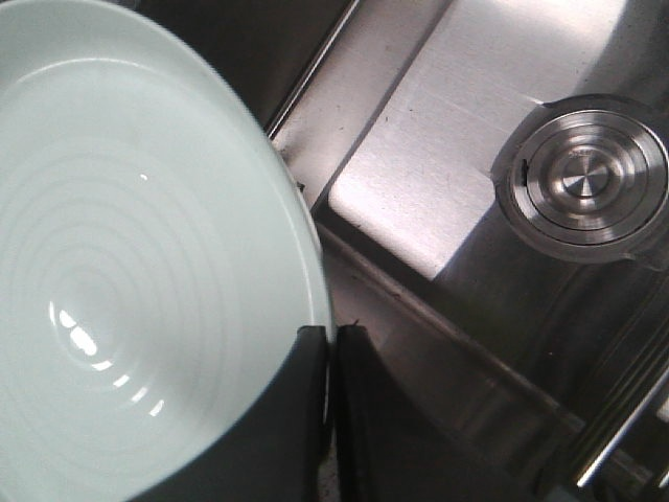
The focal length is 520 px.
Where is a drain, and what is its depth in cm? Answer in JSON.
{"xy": [581, 187], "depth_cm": 45.1}
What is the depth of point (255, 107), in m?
0.484
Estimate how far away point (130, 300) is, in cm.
15.0
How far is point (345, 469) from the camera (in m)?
0.094
